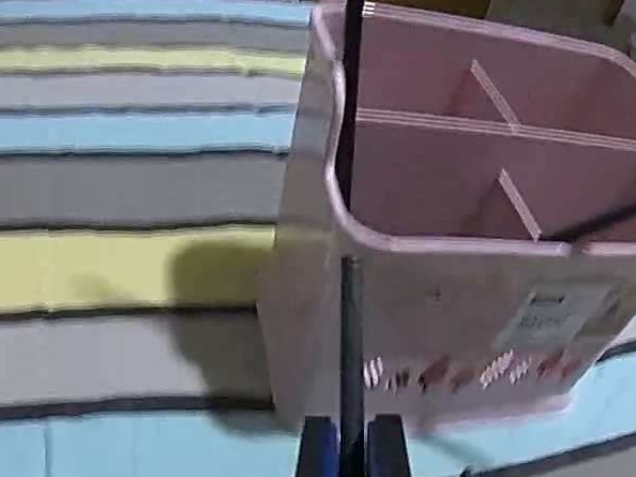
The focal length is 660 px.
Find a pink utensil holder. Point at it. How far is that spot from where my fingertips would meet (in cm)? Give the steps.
Where the fingertips would meet: at (346, 437), depth ≈ 13.1 cm
Pink utensil holder: at (496, 135), depth ≈ 22.4 cm
Forward = object depth - fingertip depth = 22.4 - 13.1 = 9.3 cm
Right of the fingertips ≈ 5.2 cm
Down from the fingertips ≈ -8.0 cm
Total distance = sqrt(forward^2 + right^2 + down^2) = sqrt(9.3^2 + 5.2^2 + (-8.0)^2) = 13.3 cm
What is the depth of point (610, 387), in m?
0.312
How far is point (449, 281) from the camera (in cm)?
20.4
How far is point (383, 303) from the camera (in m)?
0.208
